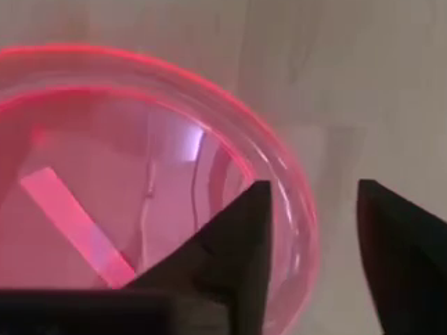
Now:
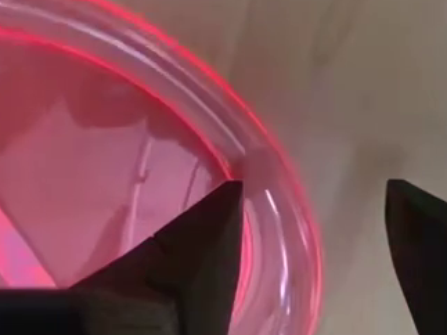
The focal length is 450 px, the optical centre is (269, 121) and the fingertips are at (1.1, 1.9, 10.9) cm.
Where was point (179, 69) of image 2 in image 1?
[206, 97]
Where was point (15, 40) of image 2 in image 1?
[90, 91]
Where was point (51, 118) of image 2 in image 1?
[120, 143]
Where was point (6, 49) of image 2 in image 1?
[84, 97]
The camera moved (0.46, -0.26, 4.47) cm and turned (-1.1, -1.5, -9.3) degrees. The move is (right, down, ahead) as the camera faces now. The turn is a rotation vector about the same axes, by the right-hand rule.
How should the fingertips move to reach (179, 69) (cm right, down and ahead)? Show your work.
In image 1: (206, 97)
Lens distortion: small
Corrected for the turn = (206, 97) rotated by (1.1, 1.5, 9.3) degrees = (223, 80)
Shift in x = 223 − 179 = 44 px
Pixels from centre = 223 − 269 = -46 px
Depth = (focal length × move right − pixels from centre × move ahead) / shift = (450 × 0.46 − (-46) × 4.47) / 44 = (207 − (-205.62)) / 44 = 412.62 / 44 = 9.4 cm
Right of the camera = (x − centre x) × depth / focal length = (179 − 269) × 9.4 / 450 = -1.9 cm
Down from the camera = (y − centre y) × depth / focal length = (69 − 121) × 9.4 / 450 = -1.1 cm
From the fingertips = (right, down, depth) − fingertips = (-1.9, -1.1, 9.4) − (1.1, 1.9, 10.9) = (-3.0, -3.0, -1.5) cm
Between the fingers? no
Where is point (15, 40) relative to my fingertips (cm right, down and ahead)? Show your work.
In image 1: (90, 91)
Lens distortion: small
Corrected for the turn = (90, 91) rotated by (1.1, 1.5, 9.3) degrees = (111, 55)
Shift in x = 111 − 15 = 96 px
Pixels from centre = 111 − 269 = -158 px
Depth = (focal length × move right − pixels from centre × move ahead) / shift = (450 × 0.46 − (-158) × 4.47) / 96 = (207 − (-706.26)) / 96 = 913.26 / 96 = 9.5 cm
Right of the camera = (x − centre x) × depth / focal length = (15 − 269) × 9.5 / 450 = -5.4 cm
Down from the camera = (y − centre y) × depth / focal length = (40 − 121) × 9.5 / 450 = -1.7 cm
From the fingertips = (right, down, depth) − fingertips = (-5.4, -1.7, 9.5) − (1.1, 1.9, 10.9) = (-6.5, -3.6, -1.4) cm
Between the fingers? no
